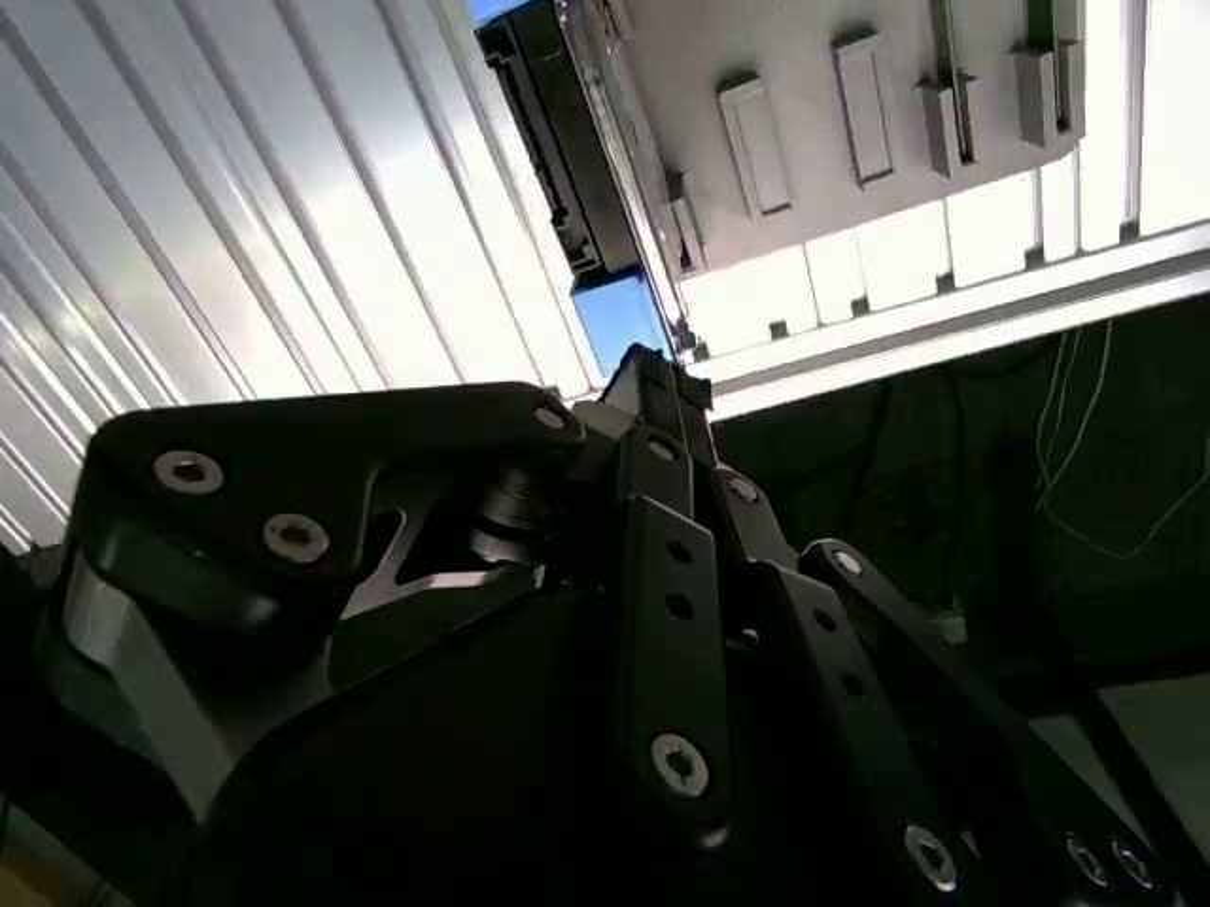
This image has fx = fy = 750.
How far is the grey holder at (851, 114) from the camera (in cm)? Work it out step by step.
Real size ≈ 5.6 cm
Edge pixels: (855, 38), (870, 183)
Apparent size = √((870 − 855)² + (183 − 38)²) = 146 px
Depth = focal length × real size ÷ apparent size = 750 × 5.6 ÷ 146 = 28.8 cm
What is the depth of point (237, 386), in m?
0.401
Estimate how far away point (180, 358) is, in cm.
39.4
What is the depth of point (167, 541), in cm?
6.7
